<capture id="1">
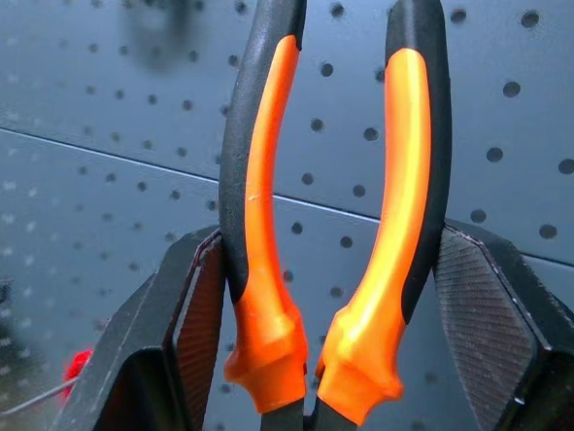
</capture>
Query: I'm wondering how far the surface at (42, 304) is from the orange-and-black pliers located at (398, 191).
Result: roughly 320 mm
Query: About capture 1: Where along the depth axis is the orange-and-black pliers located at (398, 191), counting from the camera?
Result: Depth: 83 mm.
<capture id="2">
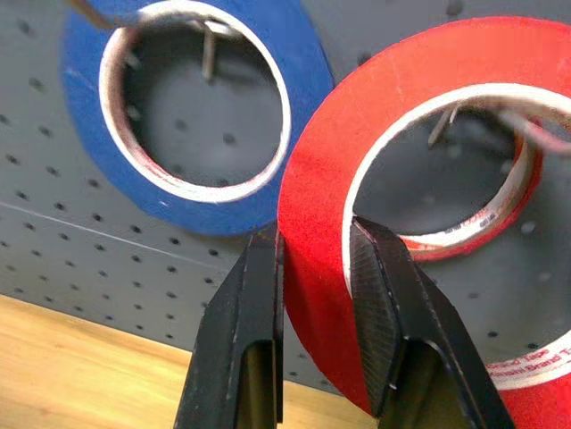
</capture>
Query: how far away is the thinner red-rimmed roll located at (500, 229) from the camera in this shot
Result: Depth: 137 mm.
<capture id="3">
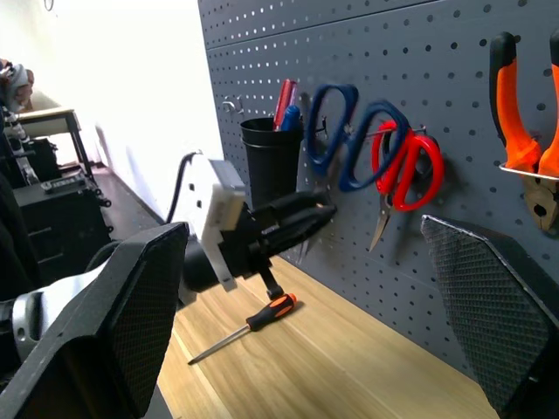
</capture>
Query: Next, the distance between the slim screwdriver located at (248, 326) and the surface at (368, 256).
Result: roughly 205 mm
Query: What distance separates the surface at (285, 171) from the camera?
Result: Approximately 445 mm.
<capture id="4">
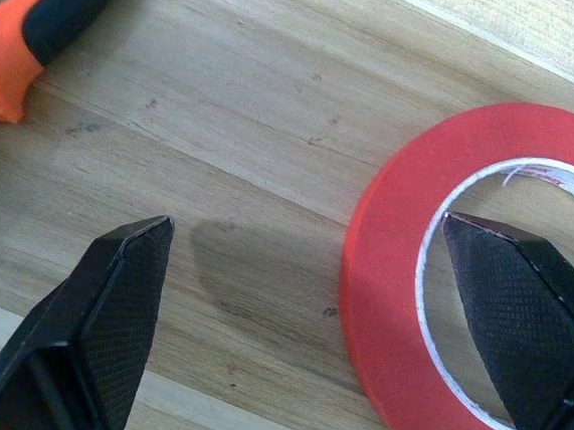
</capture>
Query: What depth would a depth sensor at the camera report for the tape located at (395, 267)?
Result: The camera is 106 mm from the tape located at (395, 267).
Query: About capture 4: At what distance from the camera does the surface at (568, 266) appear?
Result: The depth is 71 mm.
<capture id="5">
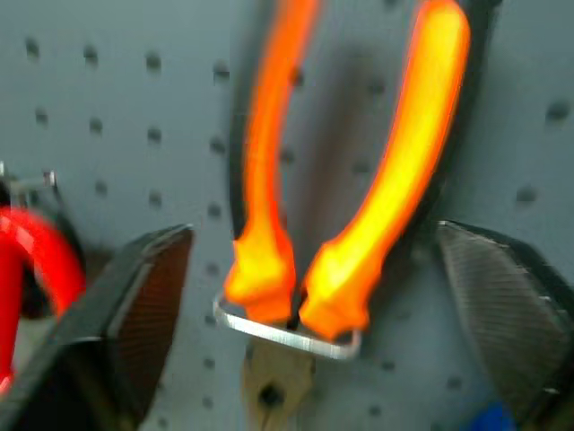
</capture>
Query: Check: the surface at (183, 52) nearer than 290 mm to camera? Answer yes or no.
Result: yes
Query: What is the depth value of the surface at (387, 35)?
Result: It's roughly 111 mm from the lens.
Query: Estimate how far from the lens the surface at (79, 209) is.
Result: 159 mm from the camera.
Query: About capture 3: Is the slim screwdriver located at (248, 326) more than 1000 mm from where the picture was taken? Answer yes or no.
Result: no
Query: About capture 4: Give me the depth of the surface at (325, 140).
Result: I'd estimate 120 mm.
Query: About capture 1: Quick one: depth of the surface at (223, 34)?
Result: Somewhere near 211 mm.
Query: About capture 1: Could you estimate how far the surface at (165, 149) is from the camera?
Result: Maybe 235 mm.
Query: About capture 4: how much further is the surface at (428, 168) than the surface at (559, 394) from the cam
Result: About 47 mm further away.
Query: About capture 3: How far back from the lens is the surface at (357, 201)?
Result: The depth is 466 mm.
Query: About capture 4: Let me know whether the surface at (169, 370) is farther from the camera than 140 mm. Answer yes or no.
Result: no
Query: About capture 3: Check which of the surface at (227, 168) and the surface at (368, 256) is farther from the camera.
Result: The surface at (368, 256) is further.
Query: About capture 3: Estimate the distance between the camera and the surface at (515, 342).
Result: About 66 mm.
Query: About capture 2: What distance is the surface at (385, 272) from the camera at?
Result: Looks like 70 mm.
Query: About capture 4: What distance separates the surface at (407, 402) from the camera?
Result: That's 103 mm.
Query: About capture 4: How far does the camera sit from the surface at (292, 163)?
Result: About 118 mm from the camera.
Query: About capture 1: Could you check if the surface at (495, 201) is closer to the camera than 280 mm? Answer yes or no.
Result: yes
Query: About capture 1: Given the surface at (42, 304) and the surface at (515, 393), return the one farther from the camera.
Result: Farther: the surface at (42, 304)
